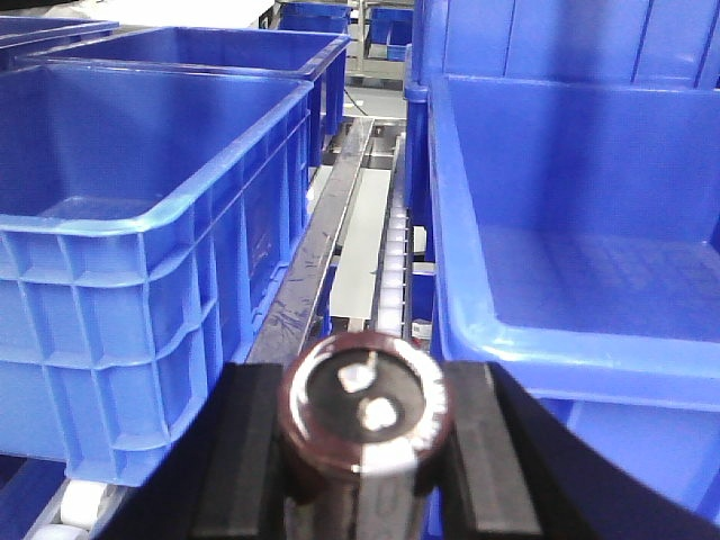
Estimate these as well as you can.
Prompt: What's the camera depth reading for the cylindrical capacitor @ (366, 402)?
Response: It's roughly 9.2 centimetres from the lens.

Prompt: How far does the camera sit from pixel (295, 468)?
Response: Pixel (295, 468) sits about 8.7 centimetres away.

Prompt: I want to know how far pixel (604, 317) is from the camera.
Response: Around 50.8 centimetres.

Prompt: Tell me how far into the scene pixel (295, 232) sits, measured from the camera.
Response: The depth is 58.2 centimetres.

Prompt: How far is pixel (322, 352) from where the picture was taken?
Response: The camera is 9.9 centimetres from pixel (322, 352).

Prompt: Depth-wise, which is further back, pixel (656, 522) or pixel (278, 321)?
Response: I'd go with pixel (278, 321).

